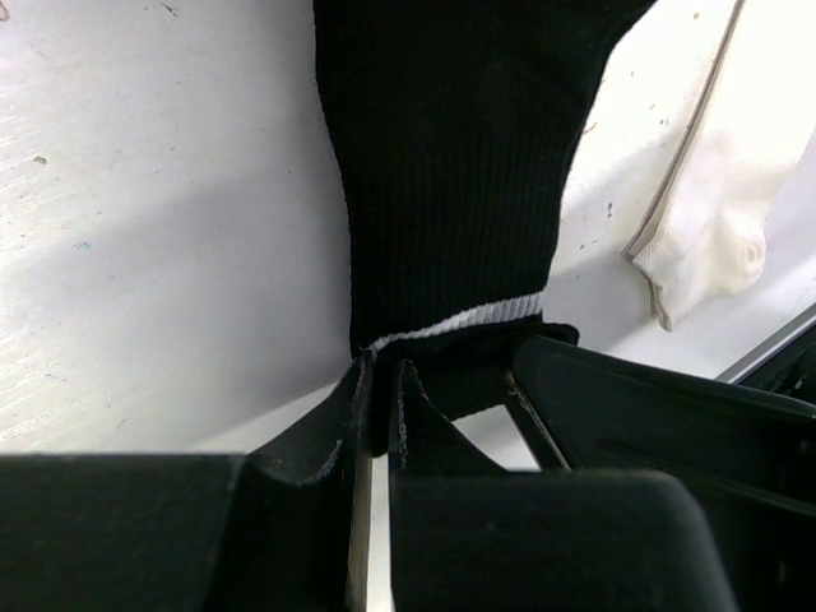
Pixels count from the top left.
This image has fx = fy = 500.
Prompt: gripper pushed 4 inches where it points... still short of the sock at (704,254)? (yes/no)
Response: no

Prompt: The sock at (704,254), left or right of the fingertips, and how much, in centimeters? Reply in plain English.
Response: Centering the tool tip on the sock at (704,254) calls for a sideways translation of 14.0 centimeters right.

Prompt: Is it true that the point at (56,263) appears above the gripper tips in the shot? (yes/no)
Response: Yes.

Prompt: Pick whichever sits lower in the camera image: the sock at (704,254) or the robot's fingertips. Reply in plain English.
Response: The robot's fingertips are lower in the camera image.

